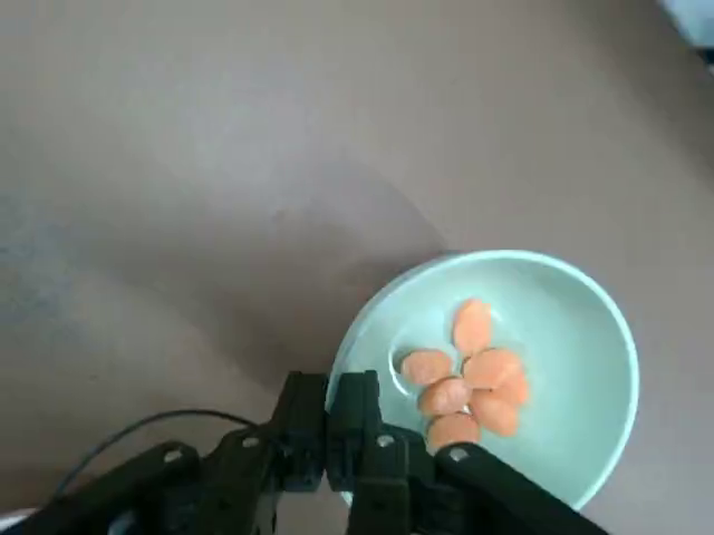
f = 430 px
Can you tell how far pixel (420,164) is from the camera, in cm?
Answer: Roughly 22.3 cm.
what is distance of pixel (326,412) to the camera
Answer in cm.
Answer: Depth: 12.4 cm.
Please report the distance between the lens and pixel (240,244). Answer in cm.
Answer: About 21.2 cm.
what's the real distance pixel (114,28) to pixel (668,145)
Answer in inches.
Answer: Roughly 11.6 in in a straight line.
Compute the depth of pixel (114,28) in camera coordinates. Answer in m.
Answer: Its depth is about 0.196 m.
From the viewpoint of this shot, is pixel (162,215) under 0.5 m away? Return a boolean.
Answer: True
